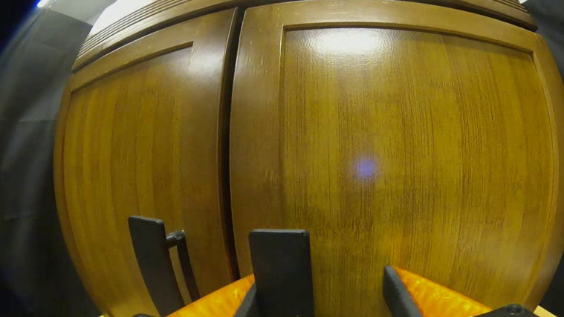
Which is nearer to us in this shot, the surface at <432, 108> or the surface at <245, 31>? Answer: the surface at <432, 108>
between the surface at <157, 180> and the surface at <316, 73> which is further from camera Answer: the surface at <157, 180>
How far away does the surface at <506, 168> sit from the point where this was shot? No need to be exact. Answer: 10 cm
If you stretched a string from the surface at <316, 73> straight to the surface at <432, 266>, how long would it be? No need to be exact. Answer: 16 cm
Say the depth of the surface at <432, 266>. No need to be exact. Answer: 11 cm
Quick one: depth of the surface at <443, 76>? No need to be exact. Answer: 12 cm
